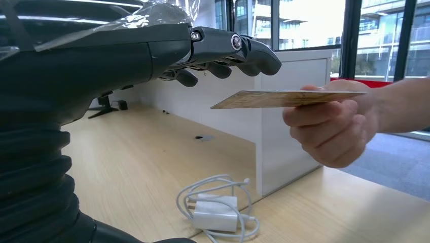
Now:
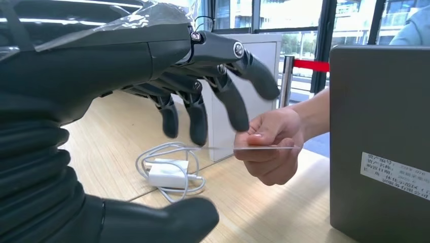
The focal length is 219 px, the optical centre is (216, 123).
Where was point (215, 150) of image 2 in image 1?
[263, 182]
